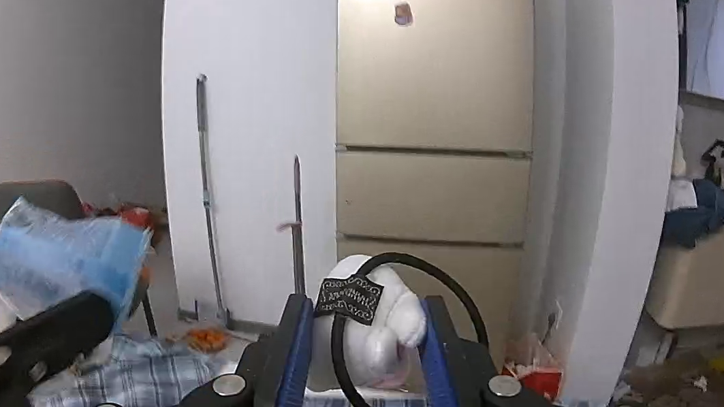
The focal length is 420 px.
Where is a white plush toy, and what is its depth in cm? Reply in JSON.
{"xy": [379, 350], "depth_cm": 10.7}
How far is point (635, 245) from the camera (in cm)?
109.1
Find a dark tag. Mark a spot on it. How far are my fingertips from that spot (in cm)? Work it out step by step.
Where the fingertips would meet: at (363, 314), depth ~ 12.9 cm
Dark tag: at (355, 295), depth ~ 11.9 cm
Ahead = object depth - fingertip depth = 11.9 - 12.9 = -1.0 cm
Right of the fingertips ~ -0.2 cm
Down from the fingertips ~ -0.8 cm
Straight-line distance = sqrt(ahead**2 + right**2 + down**2) = sqrt((-1.0)**2 + (-0.2)**2 + (-0.8)**2) = 1.3 cm
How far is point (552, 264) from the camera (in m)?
1.515
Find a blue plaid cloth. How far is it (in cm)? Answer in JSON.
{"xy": [148, 375], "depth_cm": 45.5}
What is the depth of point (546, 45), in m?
1.407
